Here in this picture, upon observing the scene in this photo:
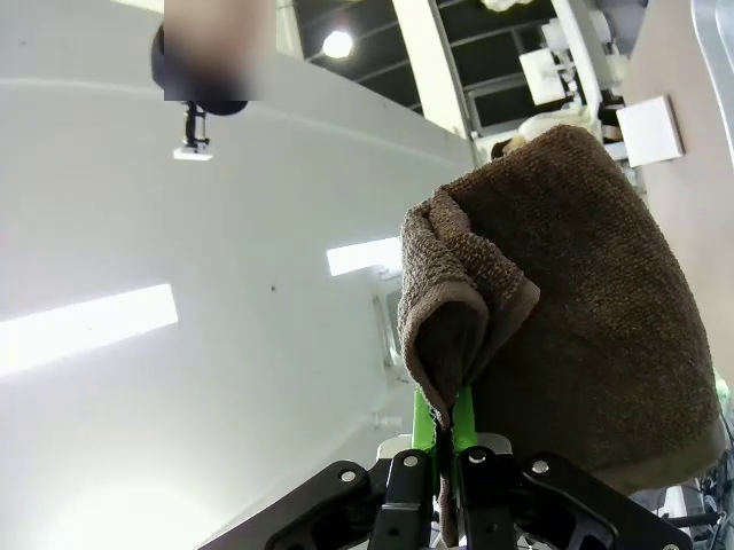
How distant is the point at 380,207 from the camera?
3.383 meters

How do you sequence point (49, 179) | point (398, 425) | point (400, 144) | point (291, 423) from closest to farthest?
point (49, 179)
point (291, 423)
point (398, 425)
point (400, 144)

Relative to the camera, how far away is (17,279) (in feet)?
3.623

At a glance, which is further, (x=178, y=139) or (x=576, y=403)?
(x=178, y=139)

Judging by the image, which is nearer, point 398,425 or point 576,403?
point 576,403

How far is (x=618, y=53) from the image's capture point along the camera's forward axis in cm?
344.6

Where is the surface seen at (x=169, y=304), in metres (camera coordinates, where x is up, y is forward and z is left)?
(-0.069, 1.674, 0.825)

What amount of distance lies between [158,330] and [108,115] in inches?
37.80

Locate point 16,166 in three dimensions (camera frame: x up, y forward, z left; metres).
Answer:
(0.444, 1.105, 1.258)

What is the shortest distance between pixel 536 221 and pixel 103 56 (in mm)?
2027

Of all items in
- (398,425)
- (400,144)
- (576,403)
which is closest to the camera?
(576,403)

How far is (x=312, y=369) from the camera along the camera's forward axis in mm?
2415

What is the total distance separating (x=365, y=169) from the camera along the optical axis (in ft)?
10.778

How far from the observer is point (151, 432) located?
4.883 feet

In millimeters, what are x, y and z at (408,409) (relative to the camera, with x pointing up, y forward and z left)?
(-972, 3238, -382)

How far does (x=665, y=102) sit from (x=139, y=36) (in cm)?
211.7

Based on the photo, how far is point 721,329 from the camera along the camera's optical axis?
1.485 ft

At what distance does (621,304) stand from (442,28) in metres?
6.888

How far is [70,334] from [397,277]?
8.489ft

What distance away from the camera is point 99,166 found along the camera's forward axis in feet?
4.676

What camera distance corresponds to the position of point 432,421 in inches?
4.68

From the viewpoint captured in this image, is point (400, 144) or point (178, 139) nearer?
point (178, 139)

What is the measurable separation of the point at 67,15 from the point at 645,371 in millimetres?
2163
